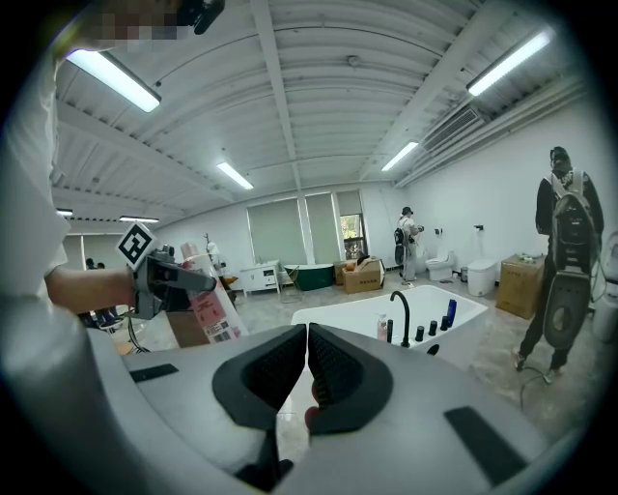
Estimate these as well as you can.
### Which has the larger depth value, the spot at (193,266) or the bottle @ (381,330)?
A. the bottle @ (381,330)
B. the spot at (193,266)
A

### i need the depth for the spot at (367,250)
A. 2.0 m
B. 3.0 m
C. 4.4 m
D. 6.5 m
C

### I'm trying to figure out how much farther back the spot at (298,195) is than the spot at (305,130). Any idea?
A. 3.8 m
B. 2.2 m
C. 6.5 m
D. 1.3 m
B

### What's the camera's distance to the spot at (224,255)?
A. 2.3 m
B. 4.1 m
B

